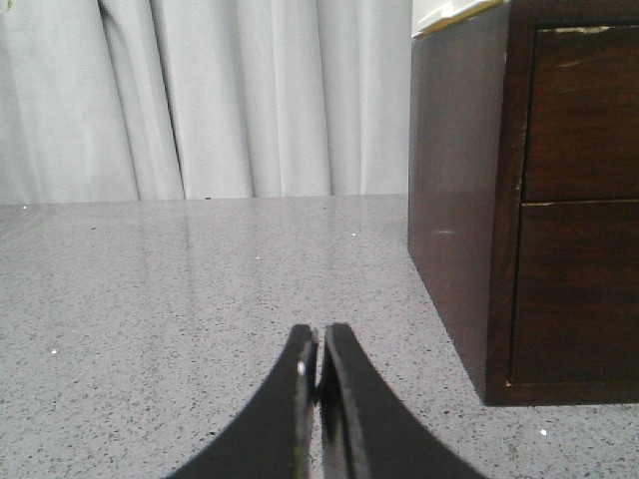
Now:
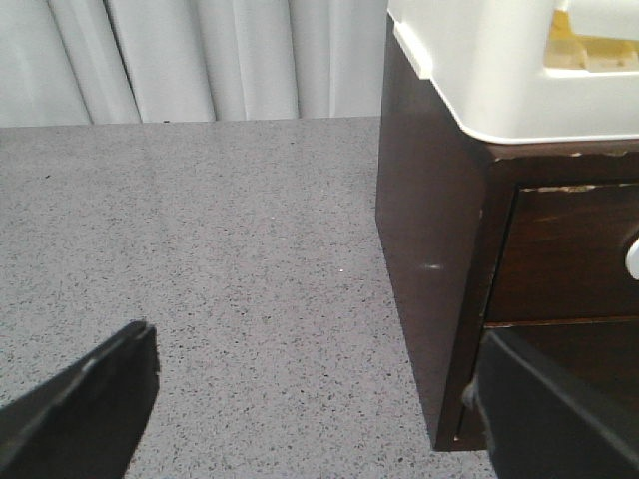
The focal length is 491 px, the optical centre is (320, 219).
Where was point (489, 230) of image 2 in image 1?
[515, 76]
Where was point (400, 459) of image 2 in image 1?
[446, 412]
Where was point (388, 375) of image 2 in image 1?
[428, 351]
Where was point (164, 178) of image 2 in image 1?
[201, 229]
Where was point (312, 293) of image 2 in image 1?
[344, 296]
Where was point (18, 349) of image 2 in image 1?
[42, 333]
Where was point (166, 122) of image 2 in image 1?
[207, 198]
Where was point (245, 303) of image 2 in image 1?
[275, 303]
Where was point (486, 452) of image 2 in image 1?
[547, 407]
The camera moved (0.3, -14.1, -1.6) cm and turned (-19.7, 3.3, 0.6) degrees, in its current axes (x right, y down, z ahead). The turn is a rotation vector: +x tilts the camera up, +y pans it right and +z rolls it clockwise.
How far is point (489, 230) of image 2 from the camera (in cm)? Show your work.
In image 1: (515, 76)
Lens distortion: small
Without the rotation = (515, 76) rotated by (19.7, -3.3, -0.6) degrees = (512, -133)
Disparity in y = -133 - 230 = -363 px
Pixels from centre = -133 - 219 = -352 px
Depth = (focal length * move down - pixels from centre * move ahead) / disparity = (491 * (-14.1) - (-352) * (-1.6)) / (-363) = (-6923.1 - 563.2) / (-363) = -7486.3 / (-363) = 20.6 cm
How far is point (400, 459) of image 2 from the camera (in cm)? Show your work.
In image 1: (446, 412)
Lens distortion: small
Without the rotation = (446, 412) rotated by (19.7, -3.3, -0.6) degrees = (410, 232)
Disparity in y = 232 - 459 = -227 px
Pixels from centre = 232 - 219 = 13 px
Depth = (focal length * move down - pixels from centre * move ahead) / disparity = (491 * (-14.1) - 13 * (-1.6)) / (-227) = (-6923.1 - (-20.8)) / (-227) = -6902.3 / (-227) = 30.4 cm
